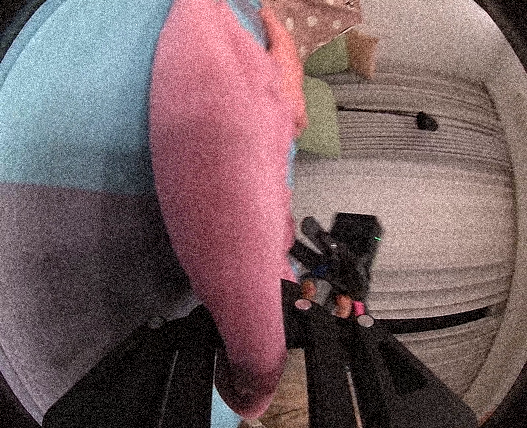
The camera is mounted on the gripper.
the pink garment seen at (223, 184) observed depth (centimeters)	7.2
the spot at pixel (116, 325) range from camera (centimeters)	6.5
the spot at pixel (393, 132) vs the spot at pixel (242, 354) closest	spot at pixel (242, 354)
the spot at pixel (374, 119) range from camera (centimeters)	112.0
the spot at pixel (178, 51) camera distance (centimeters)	6.9
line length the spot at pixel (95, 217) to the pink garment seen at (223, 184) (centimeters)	5.6
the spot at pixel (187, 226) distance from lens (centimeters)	7.0
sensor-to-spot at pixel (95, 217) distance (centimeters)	6.2
